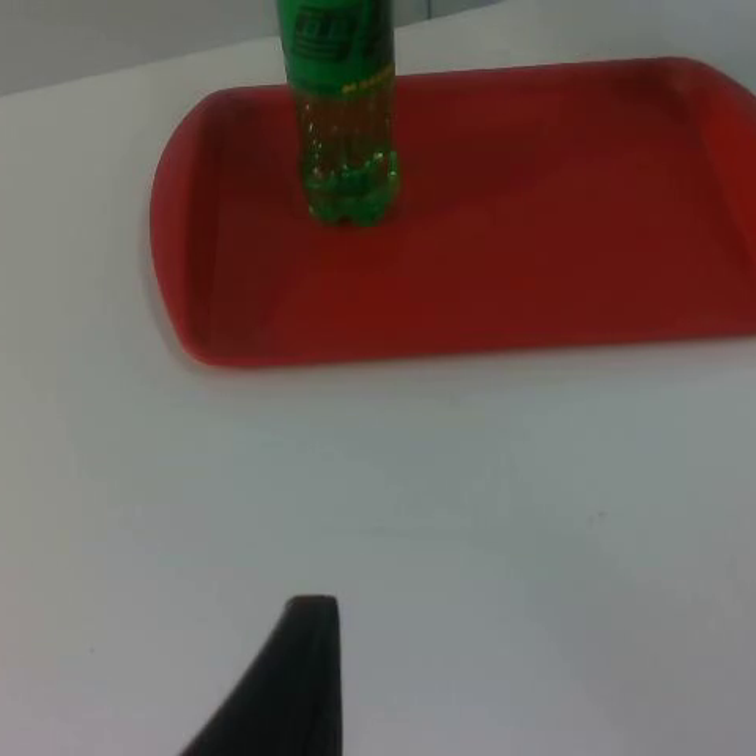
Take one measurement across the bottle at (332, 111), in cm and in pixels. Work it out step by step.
True span ≈ 5.3 cm
Edges: (296, 113), (390, 109)
Span in pixels = √((390 - 296)² + (113 - 109)²) = 94 px
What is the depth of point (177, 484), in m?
0.476
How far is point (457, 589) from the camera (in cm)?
43.4
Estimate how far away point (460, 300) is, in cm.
54.5
